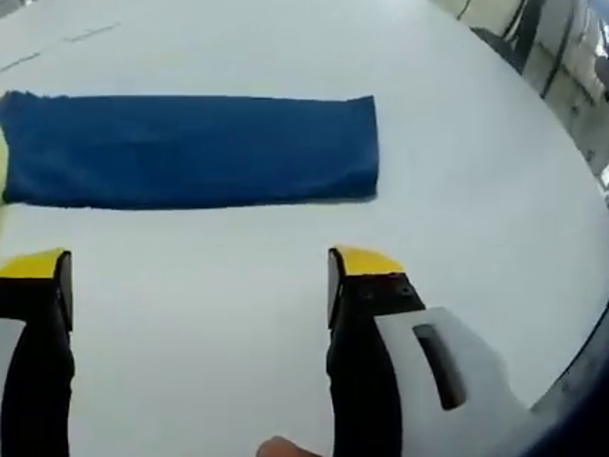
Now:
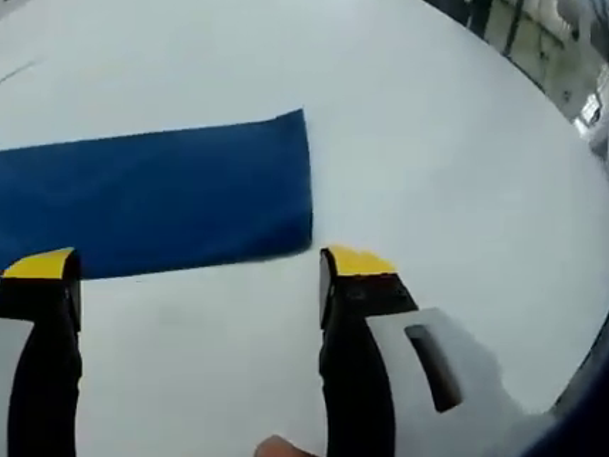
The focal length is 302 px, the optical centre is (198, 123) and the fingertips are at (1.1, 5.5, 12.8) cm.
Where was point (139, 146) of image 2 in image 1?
[217, 106]
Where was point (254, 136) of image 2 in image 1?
[327, 112]
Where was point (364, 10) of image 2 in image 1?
[423, 33]
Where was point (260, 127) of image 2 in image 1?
[333, 105]
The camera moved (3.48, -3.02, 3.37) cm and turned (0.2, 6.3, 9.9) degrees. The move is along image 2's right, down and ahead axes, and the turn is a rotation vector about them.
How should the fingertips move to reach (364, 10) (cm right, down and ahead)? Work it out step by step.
In image 1: (423, 33)
Lens distortion: too large to triangulate
Estimated depth ≈ 24.0 cm
Right of the camera ≈ 15.7 cm
Down from the camera ≈ -10.7 cm
From the fingertips = (right, down, depth) - fingertips = (15.7, -10.7, 24.0) - (1.1, 5.5, 12.8) = (14.6, -16.2, 11.2) cm
Would the fingertips close on that exact spot? no
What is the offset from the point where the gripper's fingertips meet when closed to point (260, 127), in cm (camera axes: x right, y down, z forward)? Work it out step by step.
In image 1: (333, 105)
Lens distortion: too large to triangulate
Estimated depth ≈ 18.6 cm
Right of the camera = (x - centre x) * depth / focal length = (260 - 198) * 18.6 / 302 = 3.8 cm
Down from the camera = (y - centre y) * depth / focal length = (127 - 123) * 18.6 / 302 = 0.2 cm
From the fingertips = (right, down, depth) - fingertips = (3.8, 0.2, 18.6) - (1.1, 5.5, 12.8) = (2.7, -5.3, 5.8) cm
Would the fingertips close on that exact spot? no
